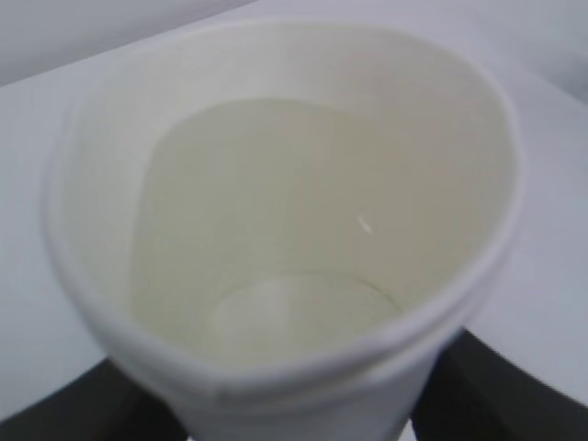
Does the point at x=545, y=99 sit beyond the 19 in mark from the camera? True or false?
False

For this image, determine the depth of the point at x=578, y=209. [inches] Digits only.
11.0

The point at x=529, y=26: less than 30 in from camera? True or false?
True

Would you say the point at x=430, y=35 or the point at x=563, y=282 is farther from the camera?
point at x=430, y=35

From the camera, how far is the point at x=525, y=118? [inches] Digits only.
13.1

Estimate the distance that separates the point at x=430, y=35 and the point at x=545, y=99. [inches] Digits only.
4.3

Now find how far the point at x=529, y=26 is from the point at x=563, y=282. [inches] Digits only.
10.9

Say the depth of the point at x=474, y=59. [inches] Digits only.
14.8

